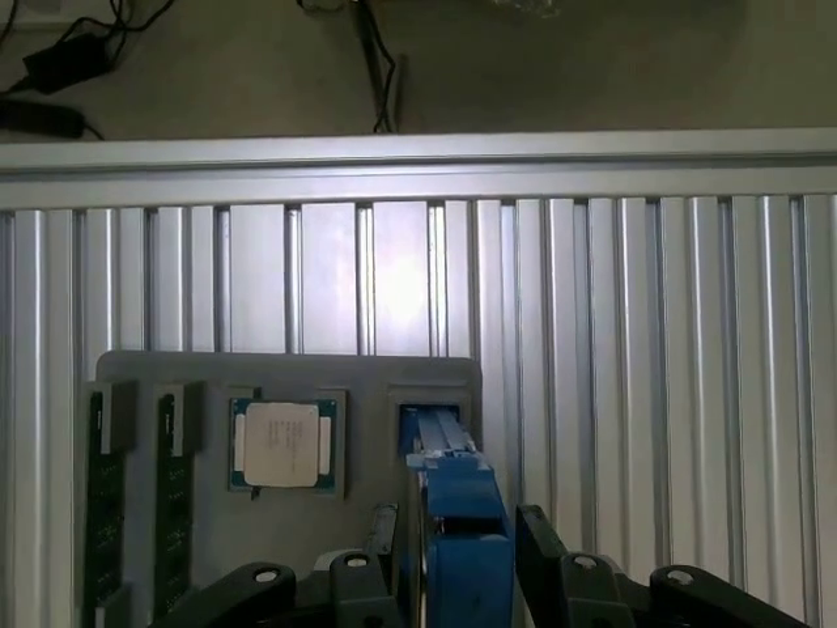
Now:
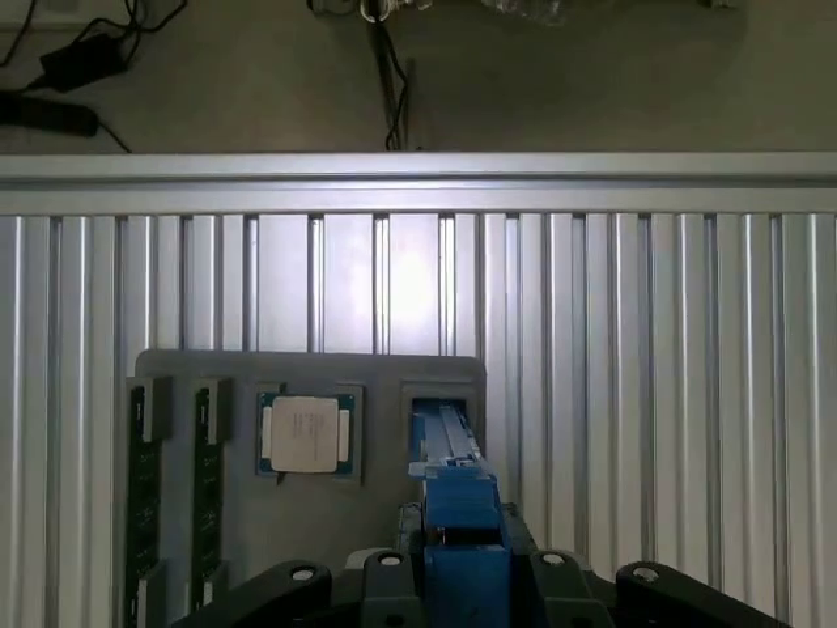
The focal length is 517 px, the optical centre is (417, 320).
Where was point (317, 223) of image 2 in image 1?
[294, 213]
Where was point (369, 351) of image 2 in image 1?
[353, 352]
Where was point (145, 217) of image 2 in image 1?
[106, 211]
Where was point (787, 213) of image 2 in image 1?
[809, 194]
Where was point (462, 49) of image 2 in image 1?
[455, 44]
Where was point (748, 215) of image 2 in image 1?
[766, 197]
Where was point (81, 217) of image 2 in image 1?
[35, 211]
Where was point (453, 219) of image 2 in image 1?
[443, 207]
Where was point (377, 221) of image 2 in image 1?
[360, 211]
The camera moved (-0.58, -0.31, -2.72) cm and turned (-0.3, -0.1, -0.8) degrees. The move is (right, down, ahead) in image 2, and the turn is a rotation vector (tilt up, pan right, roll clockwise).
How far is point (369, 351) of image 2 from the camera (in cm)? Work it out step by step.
Same point in image 1: (353, 352)
Lens distortion: small
With the camera's turn undone = (353, 352) rotated by (0.3, 0.1, 0.8) degrees = (354, 348)
Disparity in x = 354 − 369 = -15 px
Pixels from centre = 354 − 417 = -63 px
Depth = (focal length × move right − pixels from centre × move ahead) / disparity = (517 × (-0.58) − (-63) × (-2.72)) / (-15) = (-299.86 − 171.36) / (-15) = -471.22 / (-15) = 31.4 cm
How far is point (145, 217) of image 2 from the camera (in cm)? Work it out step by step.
Same point in image 1: (106, 211)
Lens distortion: small
With the camera's turn undone = (106, 211) rotated by (0.3, 0.1, 0.8) degrees = (108, 204)
Disparity in x = 108 − 145 = -37 px
Pixels from centre = 108 − 417 = -309 px
Depth = (focal length × move right − pixels from centre × move ahead) / disparity = (517 × (-0.58) − (-309) × (-2.72)) / (-37) = (-299.86 − 840.48) / (-37) = -1140.34 / (-37) = 30.8 cm
